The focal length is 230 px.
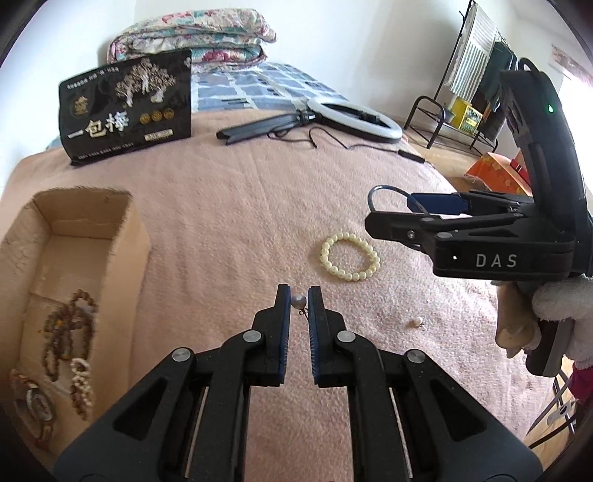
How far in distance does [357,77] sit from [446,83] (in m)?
0.723

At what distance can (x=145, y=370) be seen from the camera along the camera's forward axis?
115 millimetres

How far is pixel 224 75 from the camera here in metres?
0.710

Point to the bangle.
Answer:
(386, 189)

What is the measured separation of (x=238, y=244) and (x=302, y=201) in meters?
0.097

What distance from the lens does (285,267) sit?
20.1 centimetres

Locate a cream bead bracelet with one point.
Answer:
(350, 257)

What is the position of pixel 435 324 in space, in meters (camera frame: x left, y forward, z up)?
(-0.139, 0.186, -0.091)

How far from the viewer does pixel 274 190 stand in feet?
0.882

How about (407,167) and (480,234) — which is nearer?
(480,234)

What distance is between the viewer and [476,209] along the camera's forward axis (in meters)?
0.143

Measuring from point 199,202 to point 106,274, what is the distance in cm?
14.9

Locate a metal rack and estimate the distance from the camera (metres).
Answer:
[439, 126], 1.347 metres

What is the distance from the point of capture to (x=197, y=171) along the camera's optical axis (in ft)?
0.875

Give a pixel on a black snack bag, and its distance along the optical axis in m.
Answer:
[126,108], 0.229 m

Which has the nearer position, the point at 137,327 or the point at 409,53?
the point at 137,327

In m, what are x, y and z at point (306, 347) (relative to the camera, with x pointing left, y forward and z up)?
(-0.007, 0.157, -0.085)

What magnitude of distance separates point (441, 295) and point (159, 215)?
318 mm

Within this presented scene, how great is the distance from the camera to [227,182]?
263 mm

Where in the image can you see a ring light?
(355, 123)

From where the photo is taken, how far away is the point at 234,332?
15.3 cm

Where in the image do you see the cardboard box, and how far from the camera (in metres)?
(137, 237), 0.146 metres

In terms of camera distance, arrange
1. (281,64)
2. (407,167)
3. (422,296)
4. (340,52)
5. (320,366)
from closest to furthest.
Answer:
1. (320,366)
2. (422,296)
3. (407,167)
4. (281,64)
5. (340,52)
